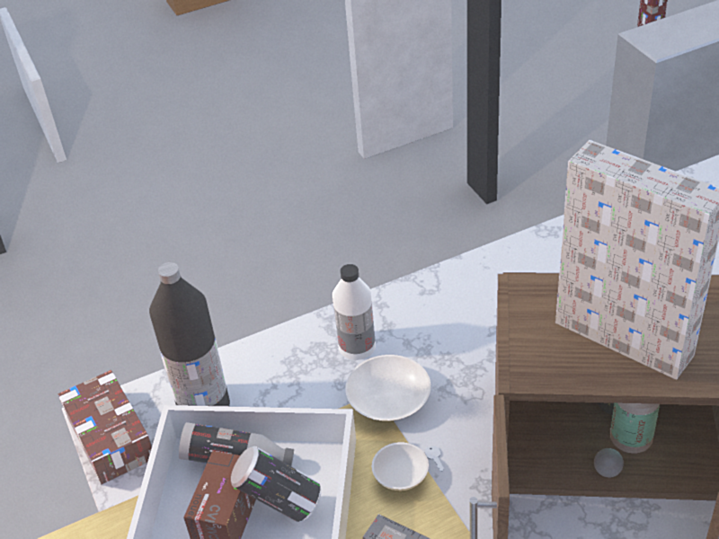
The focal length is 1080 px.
Question: What's the straight distance from the spot at column 318, row 414 over to the bowl at column 400, row 466?
A) 0.3 feet
B) 0.7 feet
C) 0.5 feet
D) 1.0 feet
Answer: C

Question: What's the straight distance from the key at column 434, row 455 over to the spot at column 199, row 463?
A) 2.4 feet
B) 1.7 feet
C) 1.2 feet
Answer: C

Question: Between the bottle at column 225, row 442 and the spot at column 658, row 428, how far is it?
A) 2.2 feet
B) 1.2 feet
Answer: A

Question: depth from camera for the bottle at column 225, row 442
A) 5.4 feet
B) 2.9 feet
C) 10.0 feet
D) 1.6 feet
Answer: A

Question: Quick one: depth of the bowl at column 400, row 466?
A) 2.0 feet
B) 3.9 feet
C) 2.8 feet
D) 5.5 feet
Answer: D

Question: What is the distance between the camera and the key at column 434, row 455?
A) 9.6 feet
B) 5.5 feet
Answer: B

Question: Please tell me the depth of the spot at column 199, row 463 as seen from the camera.
A) 9.0 feet
B) 5.6 feet
Answer: B

Question: I need to know: is the spot at column 543, row 202 nearer the camera than the spot at column 236, row 482 is?
A) Yes
B) No
Answer: B

